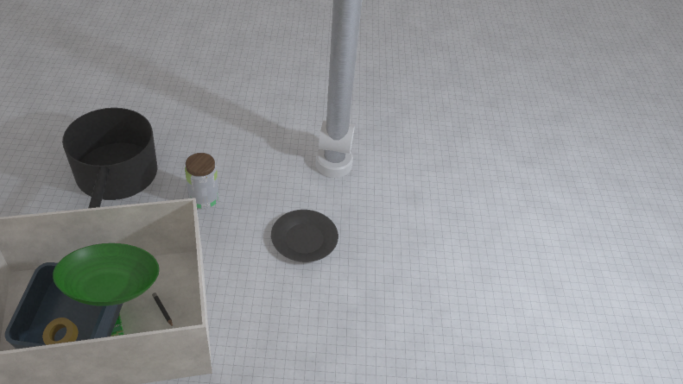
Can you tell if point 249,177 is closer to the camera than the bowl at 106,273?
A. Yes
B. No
B
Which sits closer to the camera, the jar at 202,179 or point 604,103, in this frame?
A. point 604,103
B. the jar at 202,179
B
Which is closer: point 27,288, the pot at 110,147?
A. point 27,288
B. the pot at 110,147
A
